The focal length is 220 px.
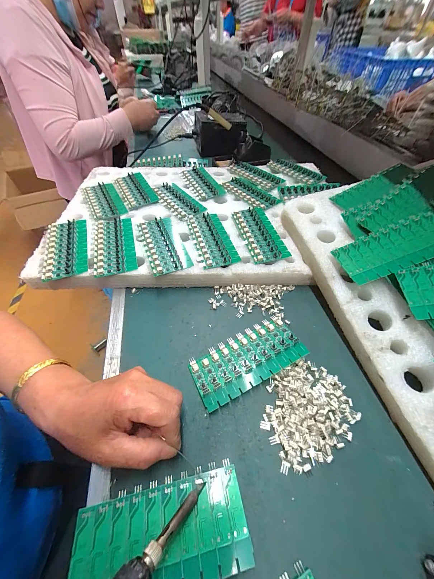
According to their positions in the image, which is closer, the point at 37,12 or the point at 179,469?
the point at 179,469

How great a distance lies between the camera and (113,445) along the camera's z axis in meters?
0.181

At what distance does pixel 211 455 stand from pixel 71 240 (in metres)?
0.381

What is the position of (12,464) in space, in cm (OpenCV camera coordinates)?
(-23.2, 19.8, 24.6)

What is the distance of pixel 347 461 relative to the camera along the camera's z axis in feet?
0.710

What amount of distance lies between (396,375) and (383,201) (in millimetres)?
244

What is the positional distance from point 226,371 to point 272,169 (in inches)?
19.76

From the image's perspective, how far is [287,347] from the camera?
0.895 ft

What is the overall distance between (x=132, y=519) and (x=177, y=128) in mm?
995

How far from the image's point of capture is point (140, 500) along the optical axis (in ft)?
0.634

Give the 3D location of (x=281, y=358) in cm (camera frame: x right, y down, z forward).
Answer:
(7.9, 8.4, 26.5)

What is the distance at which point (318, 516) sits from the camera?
193 millimetres

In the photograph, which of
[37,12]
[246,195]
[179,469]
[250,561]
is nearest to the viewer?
[250,561]

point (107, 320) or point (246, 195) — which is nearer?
point (246, 195)

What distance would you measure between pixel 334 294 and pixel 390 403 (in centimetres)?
13.2

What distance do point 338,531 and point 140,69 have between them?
2088 mm

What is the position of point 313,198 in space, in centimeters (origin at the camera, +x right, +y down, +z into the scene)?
(17.0, -16.0, 38.2)

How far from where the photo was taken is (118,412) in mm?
179

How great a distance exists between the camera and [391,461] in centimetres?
21.7

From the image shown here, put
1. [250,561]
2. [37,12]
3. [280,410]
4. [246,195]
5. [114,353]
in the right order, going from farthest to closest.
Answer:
1. [37,12]
2. [246,195]
3. [114,353]
4. [280,410]
5. [250,561]

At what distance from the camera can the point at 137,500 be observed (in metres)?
0.193

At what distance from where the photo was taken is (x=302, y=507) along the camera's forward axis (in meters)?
0.196

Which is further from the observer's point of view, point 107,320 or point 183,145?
point 107,320
